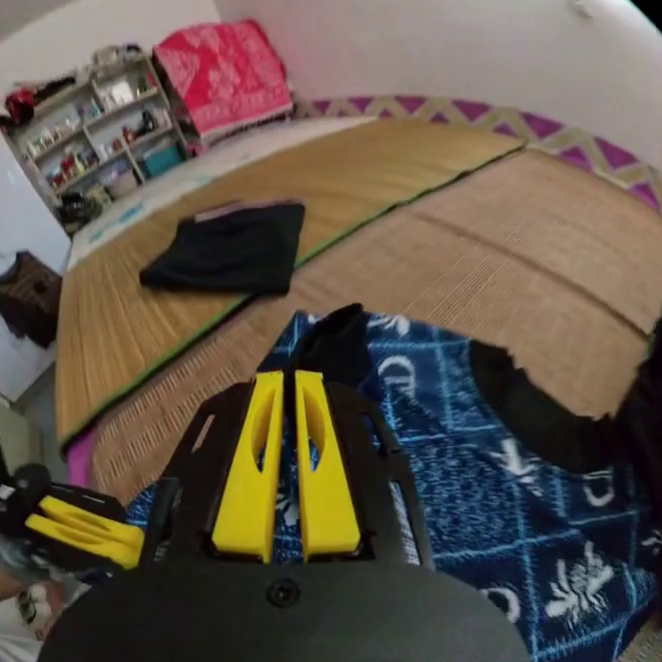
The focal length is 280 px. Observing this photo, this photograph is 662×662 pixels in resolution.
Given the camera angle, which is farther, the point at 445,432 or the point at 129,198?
the point at 129,198

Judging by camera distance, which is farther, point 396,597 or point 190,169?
point 190,169

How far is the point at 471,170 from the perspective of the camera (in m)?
0.819

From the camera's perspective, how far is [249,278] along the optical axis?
1.617 feet

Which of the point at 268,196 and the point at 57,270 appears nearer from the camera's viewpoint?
the point at 268,196

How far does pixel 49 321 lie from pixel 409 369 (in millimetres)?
2557

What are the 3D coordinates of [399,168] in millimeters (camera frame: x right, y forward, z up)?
(237, 859, 539)

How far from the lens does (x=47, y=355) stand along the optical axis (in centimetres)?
166.3

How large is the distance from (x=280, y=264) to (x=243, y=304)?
9.9 centimetres

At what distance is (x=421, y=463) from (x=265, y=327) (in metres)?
0.297

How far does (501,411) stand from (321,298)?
12.22 inches

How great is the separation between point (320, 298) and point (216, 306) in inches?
7.52

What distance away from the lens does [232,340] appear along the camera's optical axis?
1.393 feet

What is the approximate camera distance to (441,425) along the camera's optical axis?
284mm

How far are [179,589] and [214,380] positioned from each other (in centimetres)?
37.0

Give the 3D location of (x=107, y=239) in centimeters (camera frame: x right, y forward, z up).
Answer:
(-104.4, 106.2, 48.9)

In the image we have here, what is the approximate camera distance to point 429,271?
477mm

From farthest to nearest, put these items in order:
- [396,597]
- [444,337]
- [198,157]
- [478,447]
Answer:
[198,157] > [444,337] > [478,447] > [396,597]

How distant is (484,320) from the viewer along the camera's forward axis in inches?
15.38

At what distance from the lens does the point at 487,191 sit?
0.698 meters

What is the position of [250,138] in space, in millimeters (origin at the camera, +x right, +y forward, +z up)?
(-589, 1969, 1582)

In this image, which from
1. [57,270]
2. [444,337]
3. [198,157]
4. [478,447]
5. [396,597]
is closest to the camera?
[396,597]

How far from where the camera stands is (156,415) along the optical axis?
0.349 meters
